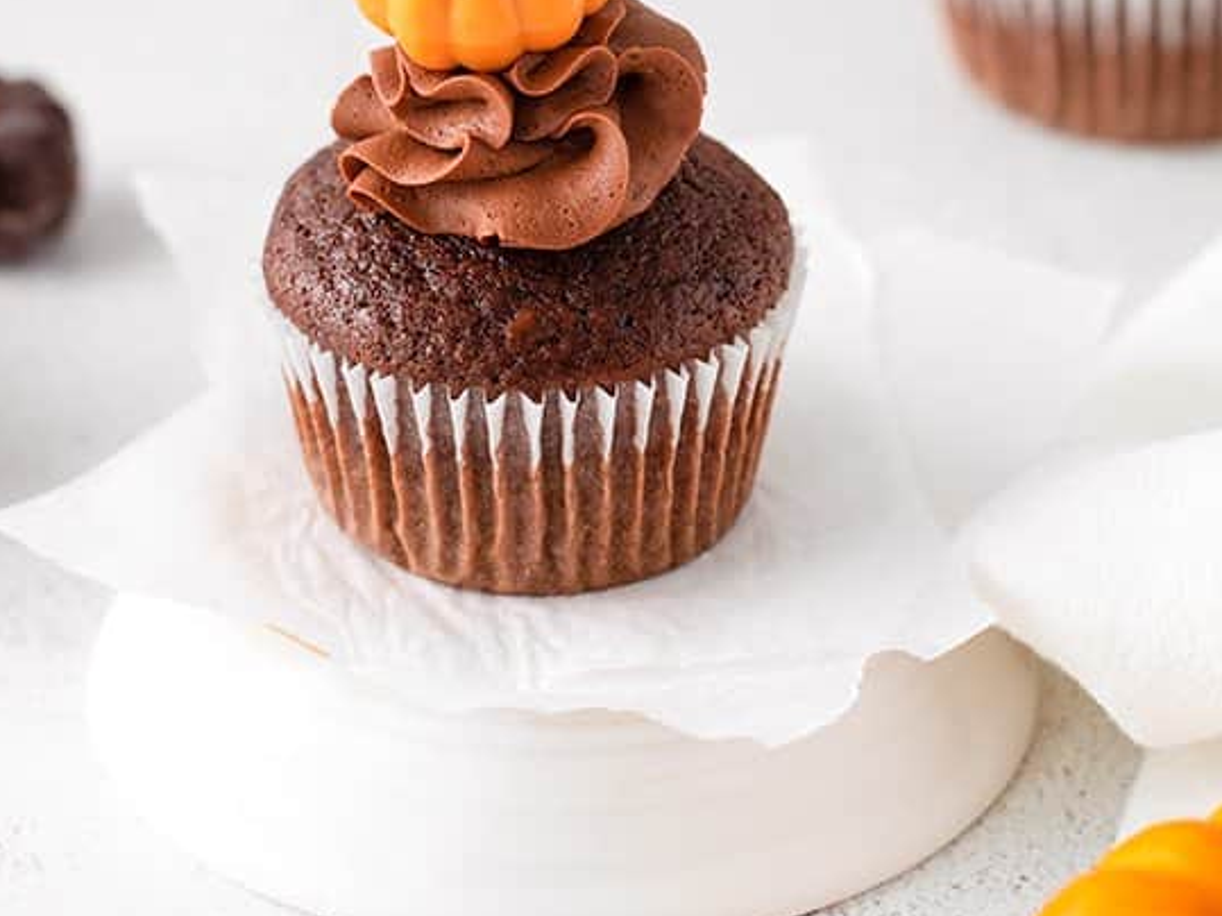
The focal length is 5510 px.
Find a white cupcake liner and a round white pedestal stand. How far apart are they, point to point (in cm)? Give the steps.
White cupcake liner: pixel (538, 461), depth ≈ 71.8 cm
Round white pedestal stand: pixel (533, 790), depth ≈ 71.3 cm
Offset across the image ≈ 4.2 cm
Depth offset = 71.8 - 71.3 = 0.5 cm
Distance = √(offset across the image² + depth offset²) = √(4.2² + 0.5²) = 4.2 cm
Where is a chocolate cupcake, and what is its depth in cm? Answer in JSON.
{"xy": [520, 246], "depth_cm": 71.0}
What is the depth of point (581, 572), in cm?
72.8
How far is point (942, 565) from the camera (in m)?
0.73
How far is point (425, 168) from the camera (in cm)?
71.0
